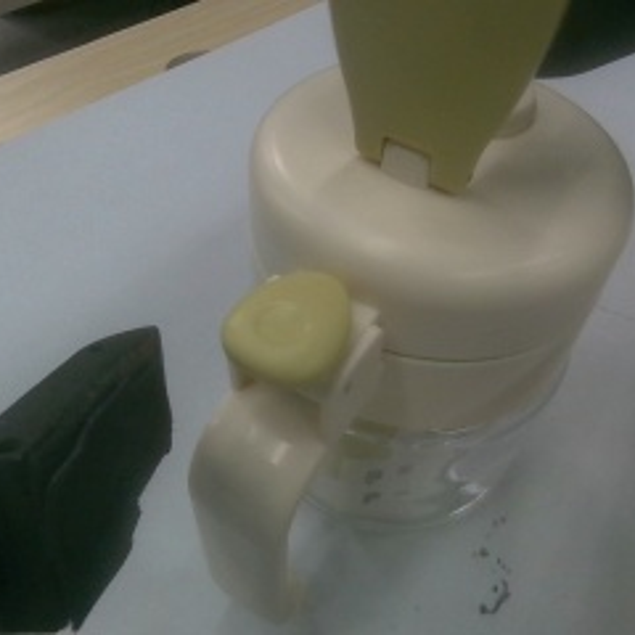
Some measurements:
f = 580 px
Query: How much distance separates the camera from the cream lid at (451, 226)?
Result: 99 mm.
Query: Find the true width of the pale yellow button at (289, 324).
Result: 19 mm.
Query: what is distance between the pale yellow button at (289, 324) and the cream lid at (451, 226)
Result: 34 mm.
